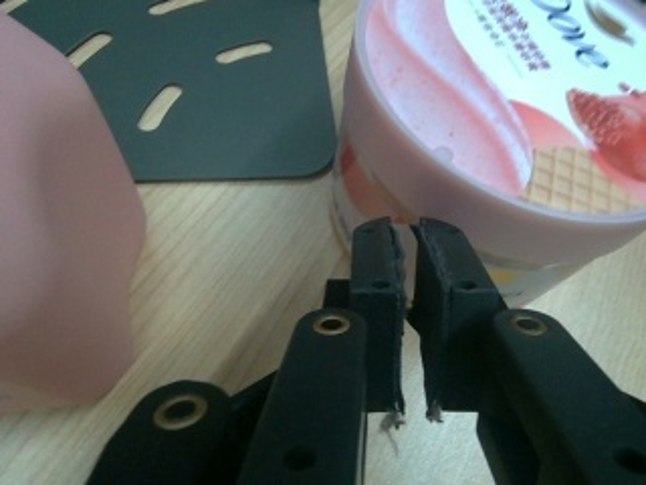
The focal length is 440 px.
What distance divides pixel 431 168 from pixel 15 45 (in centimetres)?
7.9

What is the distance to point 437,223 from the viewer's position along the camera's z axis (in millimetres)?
91

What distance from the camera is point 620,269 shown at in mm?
160

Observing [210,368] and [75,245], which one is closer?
[75,245]

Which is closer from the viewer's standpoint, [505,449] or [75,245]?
[505,449]

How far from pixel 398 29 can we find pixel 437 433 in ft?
0.37

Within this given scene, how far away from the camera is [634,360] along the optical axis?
14.4cm

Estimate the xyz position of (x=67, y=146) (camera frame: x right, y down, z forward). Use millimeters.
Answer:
(-50, -19, 90)

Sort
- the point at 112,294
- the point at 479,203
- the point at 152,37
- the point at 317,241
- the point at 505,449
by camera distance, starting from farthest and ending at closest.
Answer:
the point at 152,37
the point at 317,241
the point at 112,294
the point at 479,203
the point at 505,449

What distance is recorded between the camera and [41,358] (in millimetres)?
87

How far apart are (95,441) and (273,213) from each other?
0.09 m

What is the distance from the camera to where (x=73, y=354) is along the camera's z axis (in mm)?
96

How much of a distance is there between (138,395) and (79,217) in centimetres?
5.8

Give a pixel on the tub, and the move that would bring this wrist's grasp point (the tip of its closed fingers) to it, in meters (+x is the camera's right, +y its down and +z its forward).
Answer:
(544, 104), offset (0.032, -0.040, -0.014)

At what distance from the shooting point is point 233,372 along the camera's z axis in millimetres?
133

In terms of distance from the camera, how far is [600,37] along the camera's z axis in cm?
10.8

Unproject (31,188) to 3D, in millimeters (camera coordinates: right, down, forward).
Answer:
(-49, -9, 79)

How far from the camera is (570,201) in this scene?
87mm
